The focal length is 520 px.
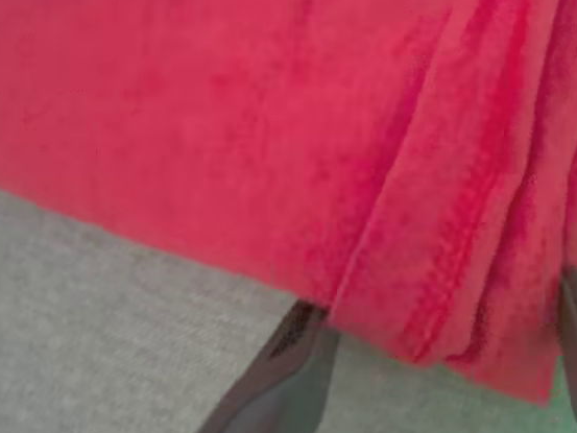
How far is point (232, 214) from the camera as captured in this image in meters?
0.105

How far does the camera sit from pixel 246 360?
106 millimetres

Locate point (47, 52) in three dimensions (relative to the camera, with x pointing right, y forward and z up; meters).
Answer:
(-0.047, 0.118, 0.033)

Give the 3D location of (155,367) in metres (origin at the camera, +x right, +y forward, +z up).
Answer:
(-0.024, 0.112, -0.029)

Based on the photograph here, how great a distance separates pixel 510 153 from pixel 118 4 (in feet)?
0.271

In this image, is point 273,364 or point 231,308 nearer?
point 273,364

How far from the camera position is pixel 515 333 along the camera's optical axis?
86 mm

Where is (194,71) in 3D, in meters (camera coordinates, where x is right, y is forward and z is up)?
(-0.018, 0.108, 0.028)

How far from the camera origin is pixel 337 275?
0.096 metres

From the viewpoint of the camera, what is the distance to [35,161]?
119mm

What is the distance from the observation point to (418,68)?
91mm

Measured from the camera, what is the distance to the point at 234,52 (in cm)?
10.5

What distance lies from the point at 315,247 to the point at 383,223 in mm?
14

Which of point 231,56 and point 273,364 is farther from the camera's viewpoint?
point 231,56

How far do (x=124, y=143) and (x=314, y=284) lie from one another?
0.155ft

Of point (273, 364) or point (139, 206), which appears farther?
point (139, 206)

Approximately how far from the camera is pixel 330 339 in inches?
3.68

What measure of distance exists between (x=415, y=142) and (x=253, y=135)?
0.032 metres

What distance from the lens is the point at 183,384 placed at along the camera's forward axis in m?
0.110

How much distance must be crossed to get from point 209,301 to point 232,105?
3.8 centimetres

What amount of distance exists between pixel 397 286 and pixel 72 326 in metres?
0.066
